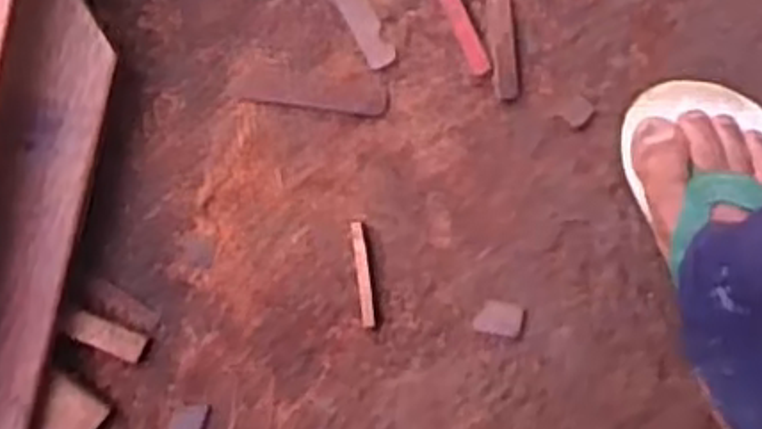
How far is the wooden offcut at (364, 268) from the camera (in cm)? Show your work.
Endpoints: (356, 220), (370, 329)
Physical span ~ 6.8 cm
Apparent span = sqrt((370 - 356)**2 + (329 - 220)**2) = 110 px
Focal length ~ 1110 px
Distance = focal length * physical span / apparent span = 1110 * 6.8 / 110 = 68.6 cm
